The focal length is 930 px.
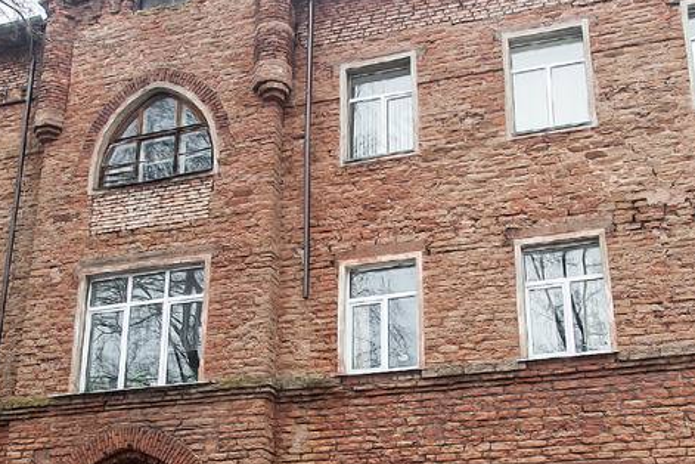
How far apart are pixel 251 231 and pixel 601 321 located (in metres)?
4.87

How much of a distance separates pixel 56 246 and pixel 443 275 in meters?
5.87

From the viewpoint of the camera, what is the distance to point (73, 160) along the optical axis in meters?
14.6

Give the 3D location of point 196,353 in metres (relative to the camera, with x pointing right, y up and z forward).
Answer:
(-2.08, -1.69, 12.80)

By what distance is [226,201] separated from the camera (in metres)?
13.4

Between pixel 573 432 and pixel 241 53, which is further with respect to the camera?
pixel 241 53

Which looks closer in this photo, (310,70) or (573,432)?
(573,432)

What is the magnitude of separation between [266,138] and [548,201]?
4.12 metres

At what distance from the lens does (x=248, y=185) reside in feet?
43.9

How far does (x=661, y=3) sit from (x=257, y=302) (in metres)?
6.86

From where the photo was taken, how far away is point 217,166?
13750mm

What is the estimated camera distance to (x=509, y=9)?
45.2ft

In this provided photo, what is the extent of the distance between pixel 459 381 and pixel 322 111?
15.6 feet

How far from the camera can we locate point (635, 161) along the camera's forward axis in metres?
12.3

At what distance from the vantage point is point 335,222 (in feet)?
43.6

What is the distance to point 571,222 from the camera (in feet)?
40.1

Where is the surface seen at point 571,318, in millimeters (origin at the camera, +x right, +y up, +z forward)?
(2861, -1107, 11862)

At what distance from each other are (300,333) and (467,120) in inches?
150

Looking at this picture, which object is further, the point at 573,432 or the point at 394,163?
the point at 394,163

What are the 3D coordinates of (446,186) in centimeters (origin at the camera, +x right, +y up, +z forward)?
(136, 61, 1297)

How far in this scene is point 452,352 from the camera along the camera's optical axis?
39.3 feet
